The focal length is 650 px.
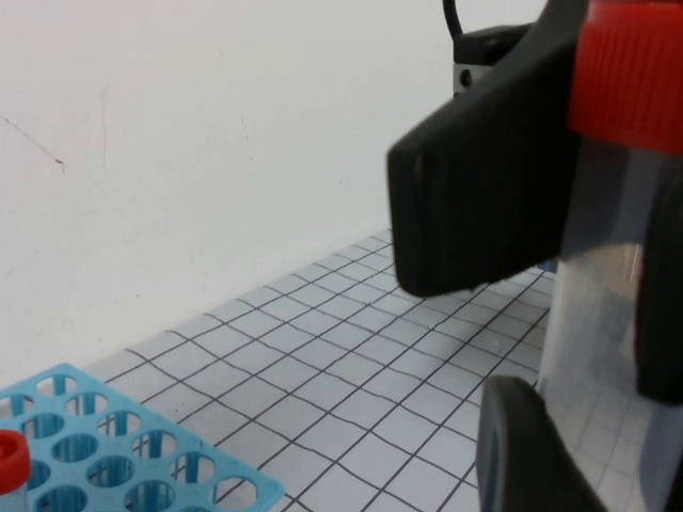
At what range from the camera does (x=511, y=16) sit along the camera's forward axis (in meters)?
1.060

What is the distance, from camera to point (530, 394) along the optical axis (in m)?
0.104

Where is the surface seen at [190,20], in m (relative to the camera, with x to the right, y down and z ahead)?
(-0.124, -0.196, 0.530)

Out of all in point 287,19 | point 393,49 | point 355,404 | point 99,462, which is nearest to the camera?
point 99,462

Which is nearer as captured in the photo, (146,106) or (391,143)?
(146,106)

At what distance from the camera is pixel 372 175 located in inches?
35.43

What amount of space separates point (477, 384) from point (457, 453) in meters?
0.112

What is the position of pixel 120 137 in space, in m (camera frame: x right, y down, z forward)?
(-0.173, -0.097, 0.507)

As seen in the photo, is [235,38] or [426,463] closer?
[426,463]

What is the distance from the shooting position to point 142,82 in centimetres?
50.8

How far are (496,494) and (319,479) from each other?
39.7 cm

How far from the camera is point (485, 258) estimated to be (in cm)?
10.0

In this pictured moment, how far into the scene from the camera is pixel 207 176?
607mm

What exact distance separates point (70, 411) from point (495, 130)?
1.316 ft

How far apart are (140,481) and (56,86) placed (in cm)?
26.9

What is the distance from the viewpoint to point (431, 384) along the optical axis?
0.588m

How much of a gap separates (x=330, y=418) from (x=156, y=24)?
33.7 cm

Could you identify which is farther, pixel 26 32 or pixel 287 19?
pixel 287 19

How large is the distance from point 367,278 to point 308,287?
85 mm

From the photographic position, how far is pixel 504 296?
80.4 centimetres

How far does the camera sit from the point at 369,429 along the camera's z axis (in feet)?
1.684

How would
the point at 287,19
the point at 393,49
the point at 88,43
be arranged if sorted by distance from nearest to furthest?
the point at 88,43
the point at 287,19
the point at 393,49

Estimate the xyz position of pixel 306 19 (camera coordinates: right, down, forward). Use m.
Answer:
(-0.038, -0.246, 0.662)
